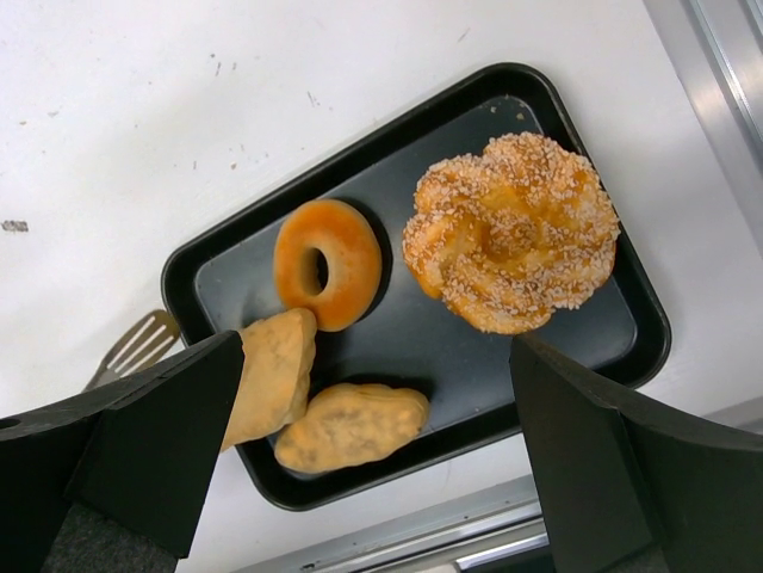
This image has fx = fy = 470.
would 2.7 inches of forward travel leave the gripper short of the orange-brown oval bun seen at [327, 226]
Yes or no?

yes

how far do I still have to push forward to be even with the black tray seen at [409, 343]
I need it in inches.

4.7

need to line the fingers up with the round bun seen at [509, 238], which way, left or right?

right

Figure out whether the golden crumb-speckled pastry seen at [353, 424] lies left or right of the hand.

left

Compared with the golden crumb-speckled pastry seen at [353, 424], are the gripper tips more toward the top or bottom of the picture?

top

